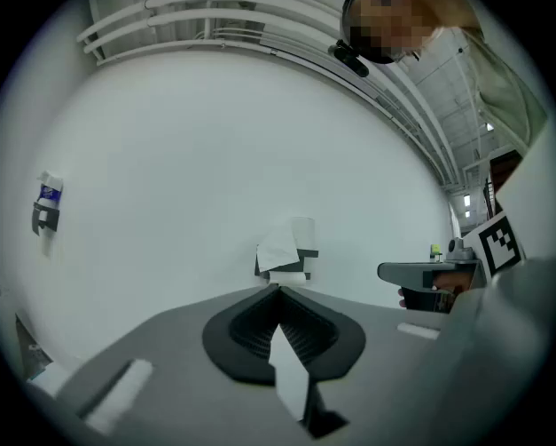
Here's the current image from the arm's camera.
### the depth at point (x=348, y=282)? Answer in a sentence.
The camera sees point (x=348, y=282) at a depth of 486 mm.

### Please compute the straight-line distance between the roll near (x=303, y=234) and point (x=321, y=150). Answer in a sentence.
Measured point to point, the roll near (x=303, y=234) and point (x=321, y=150) are 426 mm apart.

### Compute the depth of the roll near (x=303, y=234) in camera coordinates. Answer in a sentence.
Measured from the camera, the roll near (x=303, y=234) is 466 mm away.

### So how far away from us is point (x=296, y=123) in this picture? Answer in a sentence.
Measured from the camera, point (x=296, y=123) is 581 mm away.

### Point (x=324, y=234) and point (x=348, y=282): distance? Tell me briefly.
Straight-line distance, point (x=324, y=234) to point (x=348, y=282): 226 mm.

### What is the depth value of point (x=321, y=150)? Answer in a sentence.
Measured from the camera, point (x=321, y=150) is 586 mm away.

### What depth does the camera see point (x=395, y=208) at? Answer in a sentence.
From the lens, point (x=395, y=208) is about 698 mm away.

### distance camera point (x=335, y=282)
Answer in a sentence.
Point (x=335, y=282) sits 469 mm from the camera.

